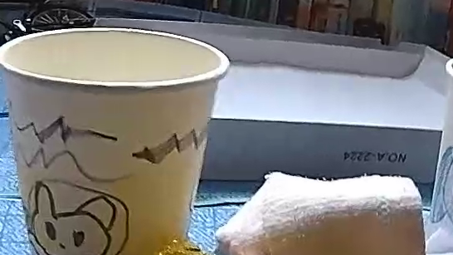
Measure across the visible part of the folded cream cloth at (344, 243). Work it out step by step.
Physical span: about 7.1 cm
Endpoints: (217, 240), (424, 245)
Span in the image = sqrt((424 - 217)^2 + (245 - 240)^2) = 207 px
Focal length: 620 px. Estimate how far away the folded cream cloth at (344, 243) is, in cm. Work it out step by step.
Distance = focal length * physical span / span in the image = 620 * 7.1 / 207 = 21.3 cm
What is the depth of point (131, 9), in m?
0.577
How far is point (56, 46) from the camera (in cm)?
21.2
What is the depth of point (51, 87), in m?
0.163
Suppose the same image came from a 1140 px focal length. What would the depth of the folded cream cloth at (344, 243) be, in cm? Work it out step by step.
Distance = focal length * physical span / span in the image = 1140 * 7.1 / 207 = 39.1 cm
